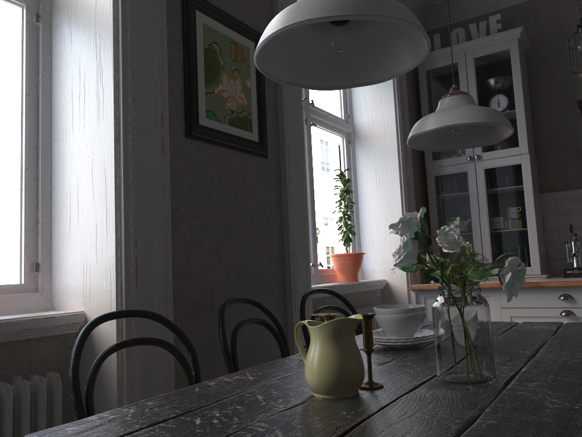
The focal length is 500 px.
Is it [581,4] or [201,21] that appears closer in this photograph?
[201,21]

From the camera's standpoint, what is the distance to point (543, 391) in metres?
1.05

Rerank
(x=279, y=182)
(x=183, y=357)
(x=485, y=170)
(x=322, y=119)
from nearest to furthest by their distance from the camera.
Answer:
(x=183, y=357), (x=279, y=182), (x=322, y=119), (x=485, y=170)

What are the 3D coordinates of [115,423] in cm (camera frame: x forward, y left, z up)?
(98, 39, -40)

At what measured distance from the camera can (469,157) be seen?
3961 mm

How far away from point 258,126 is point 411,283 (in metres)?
1.94

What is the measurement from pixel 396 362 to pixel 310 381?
0.43 meters

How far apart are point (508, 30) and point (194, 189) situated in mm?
3029

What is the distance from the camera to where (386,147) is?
3.90m

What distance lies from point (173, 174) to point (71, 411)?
883 mm

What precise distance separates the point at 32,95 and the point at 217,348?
1183mm

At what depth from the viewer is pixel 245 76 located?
231 cm

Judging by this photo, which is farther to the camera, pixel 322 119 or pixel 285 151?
pixel 322 119

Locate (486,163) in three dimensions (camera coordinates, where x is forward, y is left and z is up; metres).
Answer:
(3.91, -1.35, 0.43)

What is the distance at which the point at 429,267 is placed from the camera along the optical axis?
1.21 m

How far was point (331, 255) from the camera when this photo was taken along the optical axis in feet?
11.5

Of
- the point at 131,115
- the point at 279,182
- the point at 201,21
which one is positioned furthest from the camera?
the point at 279,182

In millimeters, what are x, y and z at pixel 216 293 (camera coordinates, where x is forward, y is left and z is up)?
(2021, 387, -300)

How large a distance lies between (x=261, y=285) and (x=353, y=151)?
6.68 feet

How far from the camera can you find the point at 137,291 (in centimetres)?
166

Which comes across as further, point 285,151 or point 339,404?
point 285,151

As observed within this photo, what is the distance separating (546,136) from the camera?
4.07 meters

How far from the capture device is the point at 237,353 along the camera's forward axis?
2095mm
